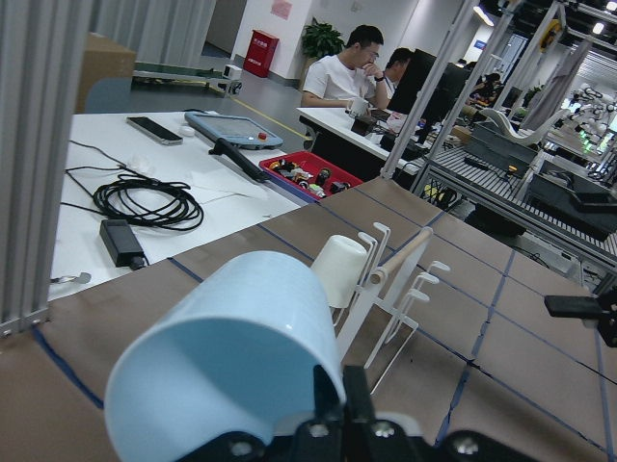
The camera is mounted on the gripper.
- Please report the distance between the lens and the point at (274,312).
[1] 133 mm
[2] 80 mm
[3] 49 mm
[4] 220 mm
- 1
- Going by depth from the camera, is the point at (1,193) the nearer one relative to the point at (97,181)?
[1] Yes
[2] No
- 1
- Can you tell how far the point at (390,446) is from the camera?
[1] 107 mm
[2] 75 mm
- 1
- From where this photo was taken, how far away is the point at (290,218)?
[1] 499 mm
[2] 982 mm
- 2
